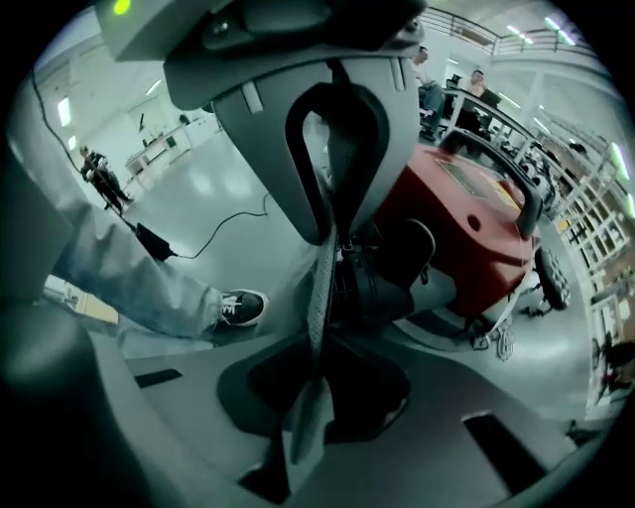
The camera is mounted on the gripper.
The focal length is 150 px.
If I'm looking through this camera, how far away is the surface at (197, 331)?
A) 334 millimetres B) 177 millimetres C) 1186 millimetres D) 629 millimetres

A

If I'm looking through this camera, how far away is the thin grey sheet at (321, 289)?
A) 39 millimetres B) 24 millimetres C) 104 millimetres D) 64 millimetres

C

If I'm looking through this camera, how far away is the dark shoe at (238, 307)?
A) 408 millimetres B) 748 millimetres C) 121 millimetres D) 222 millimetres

A

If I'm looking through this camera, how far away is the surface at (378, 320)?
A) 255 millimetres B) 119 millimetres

B

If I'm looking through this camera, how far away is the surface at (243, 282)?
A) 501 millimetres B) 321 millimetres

A

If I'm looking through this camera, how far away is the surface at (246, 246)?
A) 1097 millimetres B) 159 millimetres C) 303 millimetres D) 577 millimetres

D

